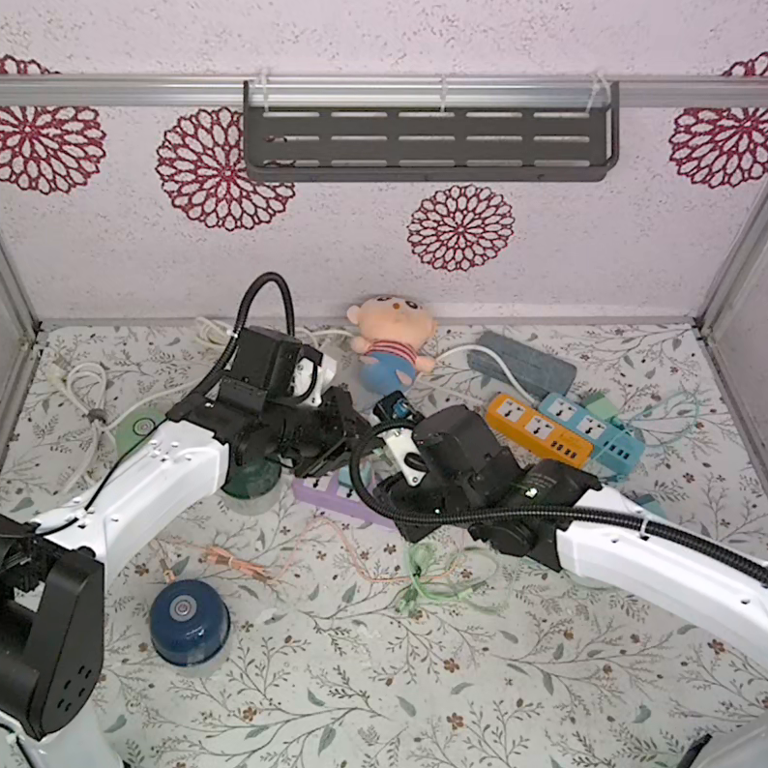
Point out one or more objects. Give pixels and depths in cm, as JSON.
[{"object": "teal power strip", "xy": [618, 448], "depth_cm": 104.2}]
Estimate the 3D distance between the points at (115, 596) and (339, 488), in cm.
32.4
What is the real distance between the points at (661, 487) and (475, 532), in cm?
54.4
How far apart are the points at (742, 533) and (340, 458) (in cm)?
60.3
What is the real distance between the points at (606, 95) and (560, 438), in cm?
46.9
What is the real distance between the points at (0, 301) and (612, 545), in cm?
104.5
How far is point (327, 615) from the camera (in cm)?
91.3
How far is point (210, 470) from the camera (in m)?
0.61
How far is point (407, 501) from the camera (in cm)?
73.8
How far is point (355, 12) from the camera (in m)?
0.89
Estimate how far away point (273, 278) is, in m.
0.76
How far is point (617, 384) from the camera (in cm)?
115.8
